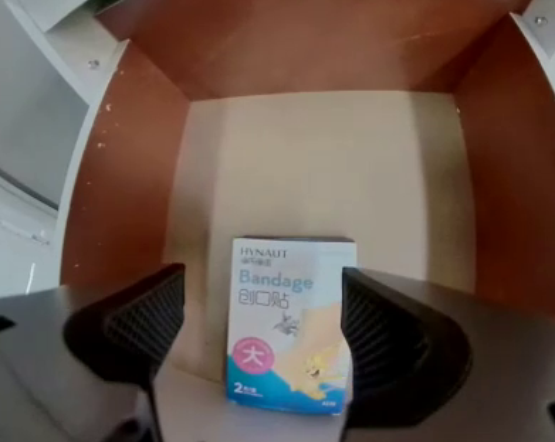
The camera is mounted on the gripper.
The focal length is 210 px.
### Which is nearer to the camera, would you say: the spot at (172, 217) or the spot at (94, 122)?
the spot at (94, 122)

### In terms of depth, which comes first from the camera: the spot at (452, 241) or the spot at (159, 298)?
the spot at (159, 298)

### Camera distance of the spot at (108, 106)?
12.4 cm

